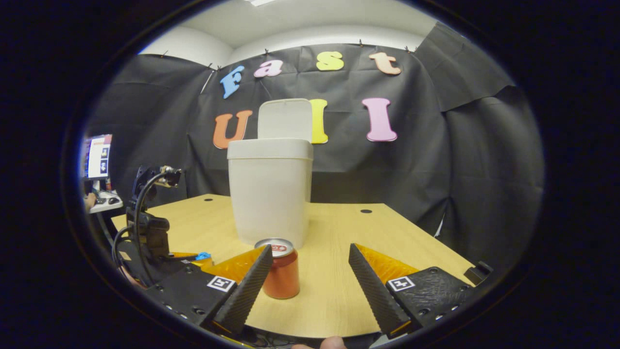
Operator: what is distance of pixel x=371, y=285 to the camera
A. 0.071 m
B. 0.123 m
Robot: A
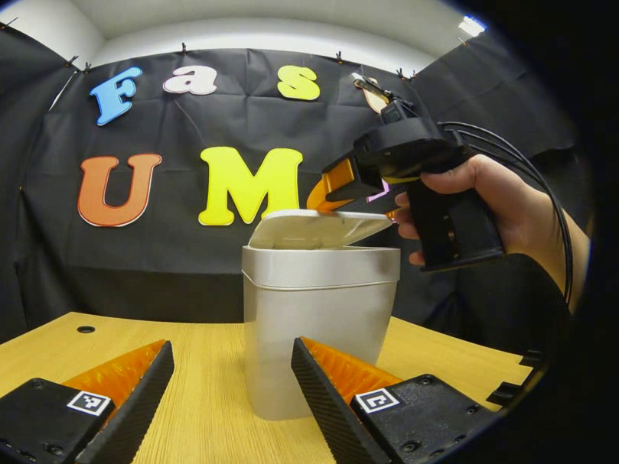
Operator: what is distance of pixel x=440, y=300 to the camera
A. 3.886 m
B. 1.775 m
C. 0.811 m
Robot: C
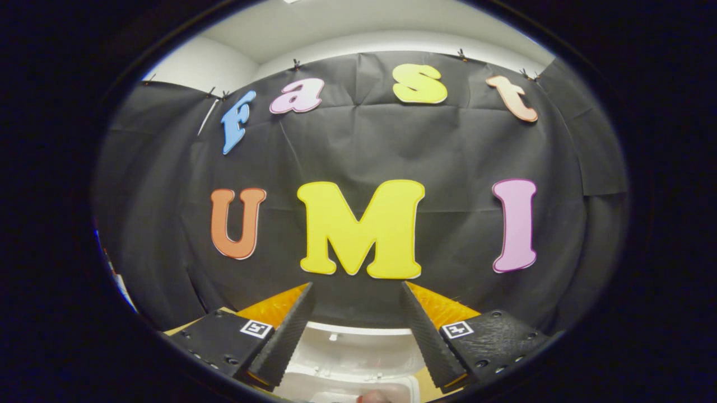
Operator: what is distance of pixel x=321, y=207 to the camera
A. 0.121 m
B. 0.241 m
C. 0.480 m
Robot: C
